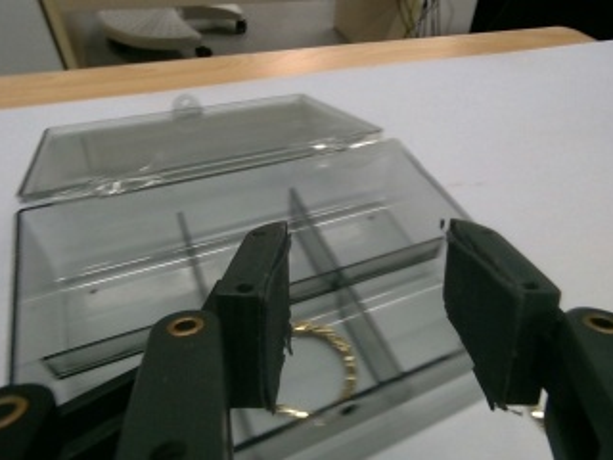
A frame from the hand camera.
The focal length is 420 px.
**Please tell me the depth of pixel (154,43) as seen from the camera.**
Around 161.3 cm.

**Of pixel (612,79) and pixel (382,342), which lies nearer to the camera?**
Pixel (382,342).

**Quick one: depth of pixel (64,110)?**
Around 31.1 cm.

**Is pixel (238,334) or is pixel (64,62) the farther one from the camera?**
Pixel (64,62).

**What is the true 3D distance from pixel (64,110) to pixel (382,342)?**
Around 28.2 cm.

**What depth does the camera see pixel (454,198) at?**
Around 26.7 cm.

